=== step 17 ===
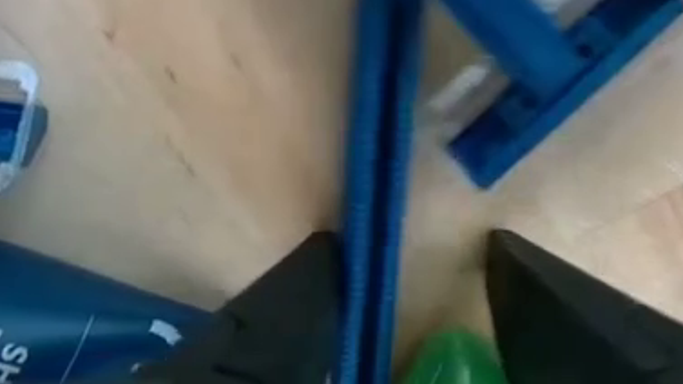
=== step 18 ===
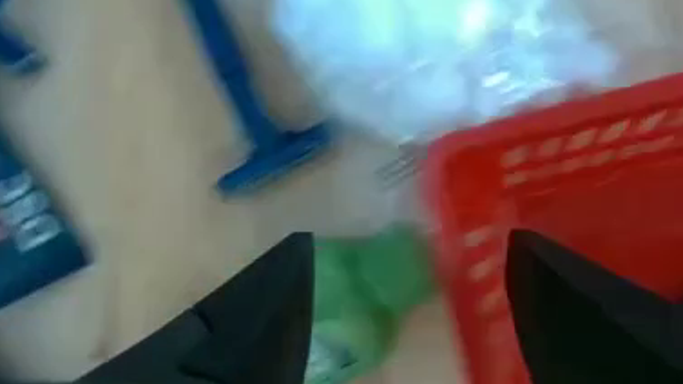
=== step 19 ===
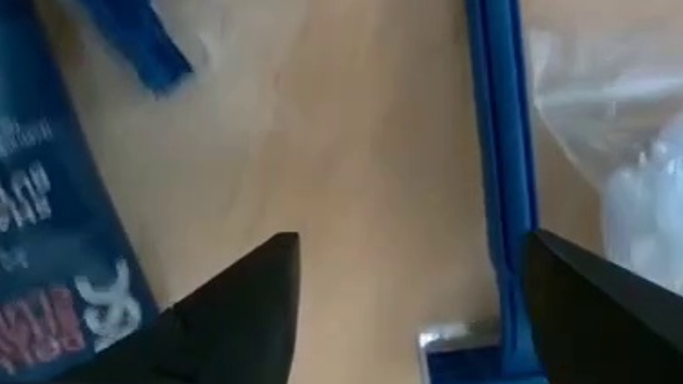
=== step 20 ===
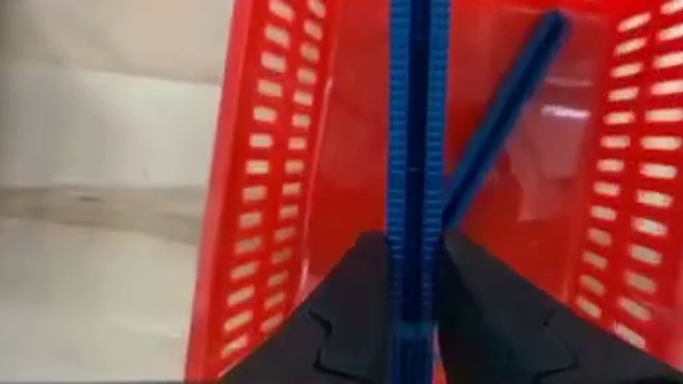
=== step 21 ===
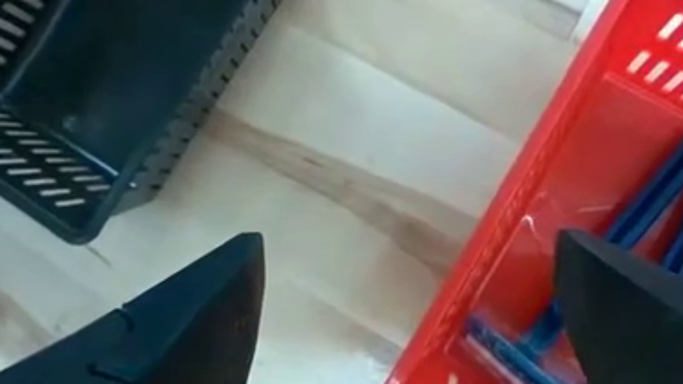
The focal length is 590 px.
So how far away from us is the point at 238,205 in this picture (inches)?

approx. 9.2 inches

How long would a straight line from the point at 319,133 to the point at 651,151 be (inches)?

approx. 4.8 inches

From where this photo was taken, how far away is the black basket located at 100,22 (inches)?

approx. 9.8 inches

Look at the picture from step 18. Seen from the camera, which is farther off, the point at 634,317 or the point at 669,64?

the point at 669,64

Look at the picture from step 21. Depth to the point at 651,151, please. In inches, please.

approx. 8.2 inches

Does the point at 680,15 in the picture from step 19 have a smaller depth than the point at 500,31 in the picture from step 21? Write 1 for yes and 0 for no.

1

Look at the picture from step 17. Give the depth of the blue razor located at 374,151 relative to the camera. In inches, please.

approx. 3.8 inches

